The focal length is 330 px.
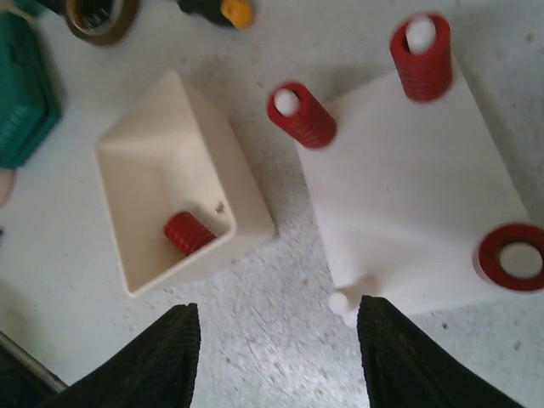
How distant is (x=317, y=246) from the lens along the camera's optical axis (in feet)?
0.828

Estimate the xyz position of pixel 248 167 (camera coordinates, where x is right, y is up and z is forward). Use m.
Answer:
(-0.018, 0.031, 0.290)

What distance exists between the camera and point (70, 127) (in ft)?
1.444

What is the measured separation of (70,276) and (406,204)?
0.384 meters

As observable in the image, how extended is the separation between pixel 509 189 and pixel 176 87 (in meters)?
0.240

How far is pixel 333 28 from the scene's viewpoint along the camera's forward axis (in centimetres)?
27.3

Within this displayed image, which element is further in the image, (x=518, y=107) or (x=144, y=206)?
(x=144, y=206)

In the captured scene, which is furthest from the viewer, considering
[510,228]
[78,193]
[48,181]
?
[48,181]

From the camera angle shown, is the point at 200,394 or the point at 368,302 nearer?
the point at 368,302

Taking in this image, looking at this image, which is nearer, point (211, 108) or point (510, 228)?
point (510, 228)

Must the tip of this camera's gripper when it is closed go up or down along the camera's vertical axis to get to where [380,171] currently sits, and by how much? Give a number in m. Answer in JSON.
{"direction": "up", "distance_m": 0.055}

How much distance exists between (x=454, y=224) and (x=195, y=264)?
17.1 centimetres

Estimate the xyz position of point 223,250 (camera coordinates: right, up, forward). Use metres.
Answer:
(-0.032, -0.033, 0.229)

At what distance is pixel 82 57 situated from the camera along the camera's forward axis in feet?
1.483

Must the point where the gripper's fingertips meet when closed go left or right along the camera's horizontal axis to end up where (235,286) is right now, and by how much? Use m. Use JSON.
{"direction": "left", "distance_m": 0.030}

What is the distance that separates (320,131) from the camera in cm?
22.7

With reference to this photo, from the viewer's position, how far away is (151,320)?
12.53 inches

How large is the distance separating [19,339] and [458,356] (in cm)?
50.3

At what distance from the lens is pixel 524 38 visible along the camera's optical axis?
207 millimetres

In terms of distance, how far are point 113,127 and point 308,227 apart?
18.8 centimetres

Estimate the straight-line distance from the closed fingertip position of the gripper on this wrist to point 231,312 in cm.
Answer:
19.7

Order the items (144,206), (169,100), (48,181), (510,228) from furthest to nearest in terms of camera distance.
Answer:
1. (48,181)
2. (144,206)
3. (169,100)
4. (510,228)

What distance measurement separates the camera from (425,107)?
0.737 feet

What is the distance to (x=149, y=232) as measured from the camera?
0.289 metres

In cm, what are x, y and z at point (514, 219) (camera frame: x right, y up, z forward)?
(13.9, -1.0, 18.5)

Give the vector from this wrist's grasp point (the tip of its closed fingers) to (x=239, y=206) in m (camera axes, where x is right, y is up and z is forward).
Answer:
(-0.022, 0.030, 0.131)

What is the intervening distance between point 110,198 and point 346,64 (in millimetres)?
224
